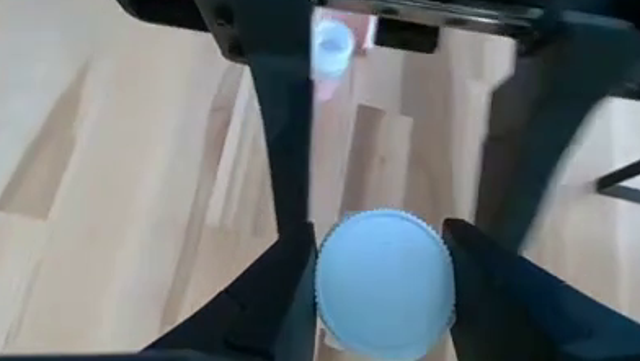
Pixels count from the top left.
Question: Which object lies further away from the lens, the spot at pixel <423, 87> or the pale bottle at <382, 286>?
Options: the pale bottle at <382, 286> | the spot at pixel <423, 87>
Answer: the spot at pixel <423, 87>

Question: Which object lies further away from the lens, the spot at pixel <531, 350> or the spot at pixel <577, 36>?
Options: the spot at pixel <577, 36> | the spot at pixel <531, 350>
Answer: the spot at pixel <577, 36>

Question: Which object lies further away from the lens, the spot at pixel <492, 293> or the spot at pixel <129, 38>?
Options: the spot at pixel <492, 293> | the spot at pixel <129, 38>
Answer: the spot at pixel <129, 38>

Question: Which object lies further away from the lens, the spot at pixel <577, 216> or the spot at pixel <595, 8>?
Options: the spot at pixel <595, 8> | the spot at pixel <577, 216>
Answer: the spot at pixel <577, 216>

